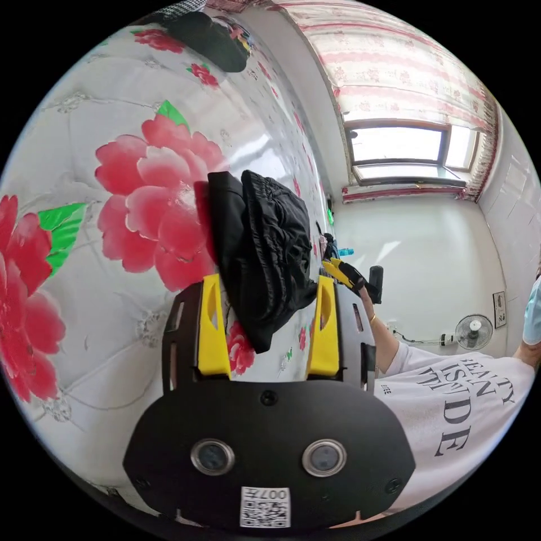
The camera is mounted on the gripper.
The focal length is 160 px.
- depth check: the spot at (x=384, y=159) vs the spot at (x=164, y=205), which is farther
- The spot at (x=384, y=159).
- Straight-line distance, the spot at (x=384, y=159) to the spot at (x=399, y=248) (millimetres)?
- 1085 millimetres.
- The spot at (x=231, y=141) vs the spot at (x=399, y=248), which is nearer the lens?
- The spot at (x=231, y=141).
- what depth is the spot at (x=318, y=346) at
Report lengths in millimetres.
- 69 millimetres.
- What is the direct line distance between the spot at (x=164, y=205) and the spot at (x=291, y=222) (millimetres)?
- 164 millimetres.
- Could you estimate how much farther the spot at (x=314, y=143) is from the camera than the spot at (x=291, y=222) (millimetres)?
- 930 millimetres.
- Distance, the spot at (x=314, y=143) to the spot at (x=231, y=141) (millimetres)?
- 1474 millimetres.
